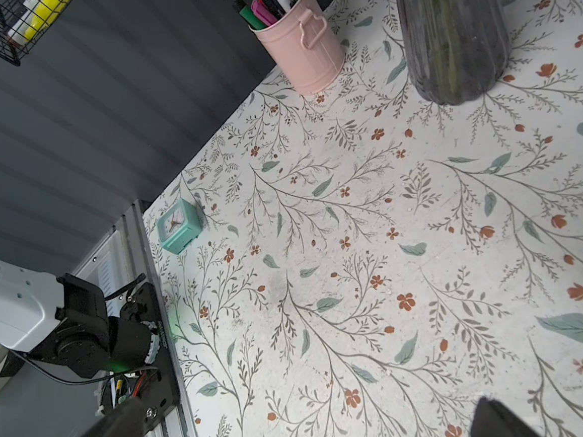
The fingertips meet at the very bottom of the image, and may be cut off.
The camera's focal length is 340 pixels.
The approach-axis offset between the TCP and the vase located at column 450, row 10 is 282 mm.
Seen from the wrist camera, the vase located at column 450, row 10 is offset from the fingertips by 117 mm right.
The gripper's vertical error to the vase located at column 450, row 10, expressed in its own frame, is 113 mm up.
